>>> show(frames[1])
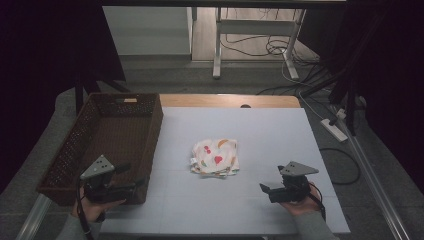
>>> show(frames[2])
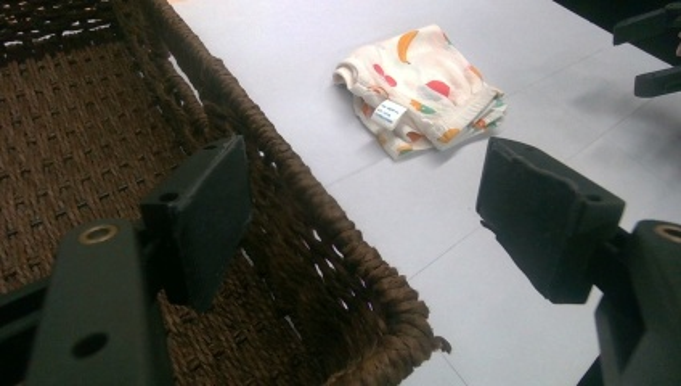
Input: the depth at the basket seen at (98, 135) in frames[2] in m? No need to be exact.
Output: 0.26
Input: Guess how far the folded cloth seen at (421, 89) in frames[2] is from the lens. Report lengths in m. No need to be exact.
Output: 0.34
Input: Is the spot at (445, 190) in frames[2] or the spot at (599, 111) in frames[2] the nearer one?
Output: spot at (445, 190) in frames[2]
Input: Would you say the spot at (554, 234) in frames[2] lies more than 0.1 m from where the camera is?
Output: No
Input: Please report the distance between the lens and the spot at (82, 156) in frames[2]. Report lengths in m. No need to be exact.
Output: 0.25
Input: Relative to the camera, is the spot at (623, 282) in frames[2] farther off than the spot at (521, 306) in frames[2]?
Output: No
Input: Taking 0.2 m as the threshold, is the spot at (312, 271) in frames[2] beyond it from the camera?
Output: No
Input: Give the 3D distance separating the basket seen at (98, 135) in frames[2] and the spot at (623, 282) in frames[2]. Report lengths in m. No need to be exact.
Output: 0.31
